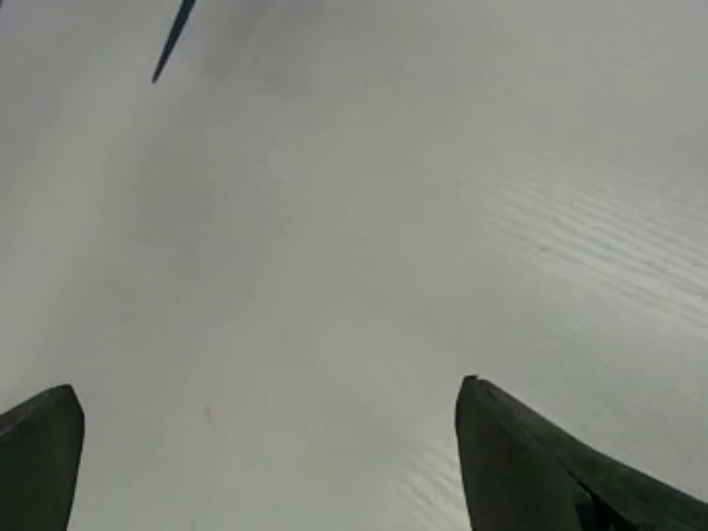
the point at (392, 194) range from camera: 355 mm
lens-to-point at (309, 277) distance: 375 mm
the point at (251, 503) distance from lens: 365 mm
